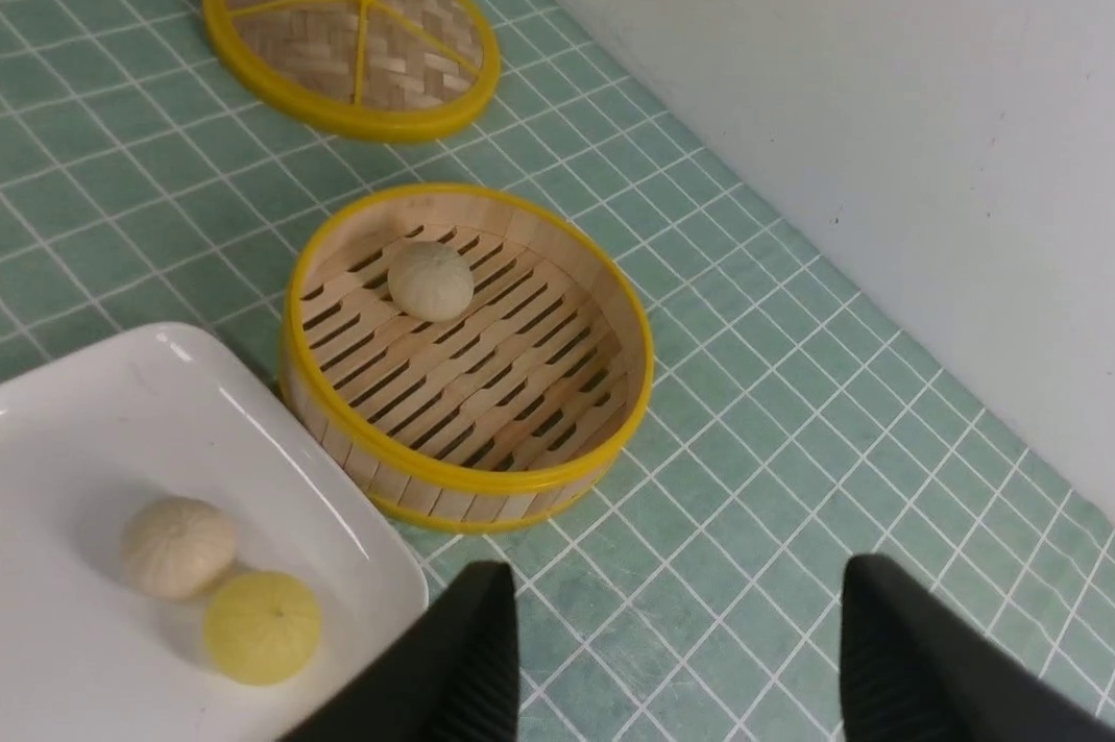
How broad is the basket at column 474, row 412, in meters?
0.226

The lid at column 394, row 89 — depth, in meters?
0.730

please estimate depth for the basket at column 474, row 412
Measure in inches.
23.0

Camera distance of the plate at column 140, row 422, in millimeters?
520

